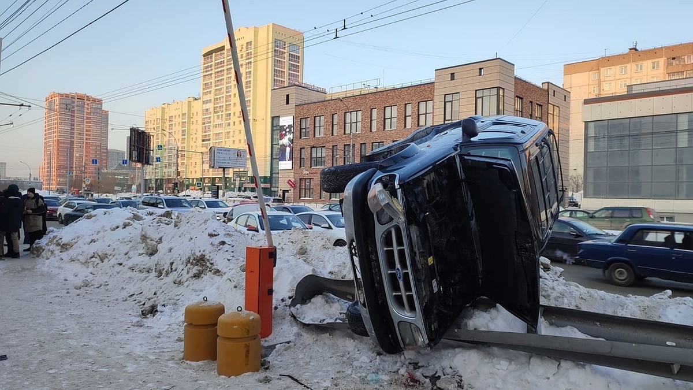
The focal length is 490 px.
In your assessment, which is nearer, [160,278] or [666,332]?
[666,332]

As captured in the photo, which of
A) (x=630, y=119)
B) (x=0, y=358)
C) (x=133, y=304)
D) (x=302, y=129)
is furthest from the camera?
(x=302, y=129)

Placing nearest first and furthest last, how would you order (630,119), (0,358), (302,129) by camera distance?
(0,358), (630,119), (302,129)

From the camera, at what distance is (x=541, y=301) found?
6.63 m

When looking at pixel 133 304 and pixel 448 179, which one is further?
pixel 133 304

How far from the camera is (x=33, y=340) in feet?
19.6

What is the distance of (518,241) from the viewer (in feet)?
15.9

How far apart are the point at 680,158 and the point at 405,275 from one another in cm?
4626

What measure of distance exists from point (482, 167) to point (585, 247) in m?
9.14

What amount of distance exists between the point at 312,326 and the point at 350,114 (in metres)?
51.8

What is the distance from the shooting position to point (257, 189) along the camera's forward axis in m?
6.34

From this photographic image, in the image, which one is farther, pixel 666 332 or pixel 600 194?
pixel 600 194

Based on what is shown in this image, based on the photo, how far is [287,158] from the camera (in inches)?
2502

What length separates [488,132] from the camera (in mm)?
5422

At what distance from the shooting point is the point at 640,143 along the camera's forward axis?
42.8 metres

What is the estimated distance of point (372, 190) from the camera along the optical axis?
4.02m

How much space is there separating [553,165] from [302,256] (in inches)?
204

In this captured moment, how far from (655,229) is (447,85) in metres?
38.6

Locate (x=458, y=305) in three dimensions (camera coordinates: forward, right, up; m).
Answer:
(4.91, 1.13, -1.11)

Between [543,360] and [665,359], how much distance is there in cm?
103

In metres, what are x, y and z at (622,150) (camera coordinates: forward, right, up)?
(43.47, 24.71, 3.98)

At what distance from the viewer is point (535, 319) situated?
4.92m

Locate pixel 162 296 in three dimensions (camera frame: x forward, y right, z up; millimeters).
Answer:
(7863, -2975, -1635)
